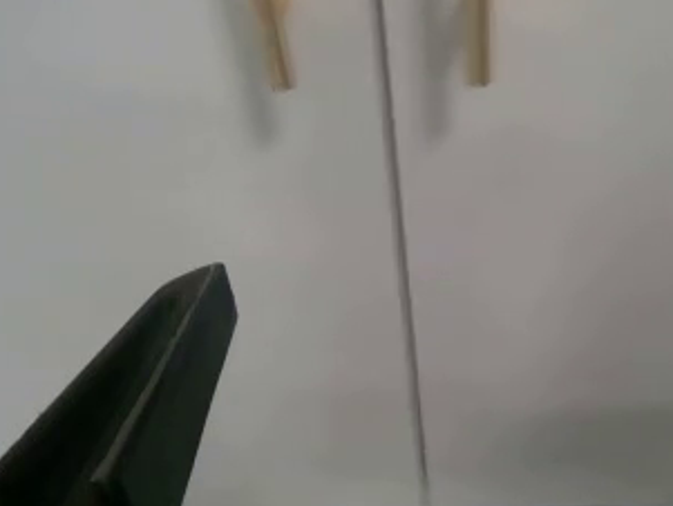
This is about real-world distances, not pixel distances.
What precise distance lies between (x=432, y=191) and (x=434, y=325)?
110 millimetres

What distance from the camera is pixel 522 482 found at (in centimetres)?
59.9

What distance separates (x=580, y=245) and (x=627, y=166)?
0.190 feet

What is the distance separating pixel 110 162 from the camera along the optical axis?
0.375 meters

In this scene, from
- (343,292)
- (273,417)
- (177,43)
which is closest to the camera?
(177,43)

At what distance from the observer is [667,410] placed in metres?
0.507

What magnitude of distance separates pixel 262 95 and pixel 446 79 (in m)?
0.082

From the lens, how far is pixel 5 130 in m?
0.366

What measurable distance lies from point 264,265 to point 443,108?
0.472 feet

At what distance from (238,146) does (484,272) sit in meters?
0.153

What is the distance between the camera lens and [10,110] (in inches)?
14.08

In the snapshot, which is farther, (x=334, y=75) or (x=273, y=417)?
(x=273, y=417)

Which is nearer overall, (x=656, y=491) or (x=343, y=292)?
(x=343, y=292)

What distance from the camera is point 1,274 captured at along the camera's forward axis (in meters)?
0.441

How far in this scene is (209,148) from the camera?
365mm

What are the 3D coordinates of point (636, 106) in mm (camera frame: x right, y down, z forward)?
(140, -69, 325)

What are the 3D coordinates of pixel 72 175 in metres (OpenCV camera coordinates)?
(-0.126, -0.037, 0.383)

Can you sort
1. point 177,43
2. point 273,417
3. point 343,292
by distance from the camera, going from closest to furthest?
point 177,43 → point 343,292 → point 273,417

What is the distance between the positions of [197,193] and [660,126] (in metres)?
0.231

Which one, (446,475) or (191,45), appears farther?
(446,475)

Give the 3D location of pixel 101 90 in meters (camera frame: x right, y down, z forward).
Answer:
(-0.100, -0.071, 0.345)

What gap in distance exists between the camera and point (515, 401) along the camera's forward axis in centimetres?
50.9

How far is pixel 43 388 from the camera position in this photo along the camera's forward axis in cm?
52.4
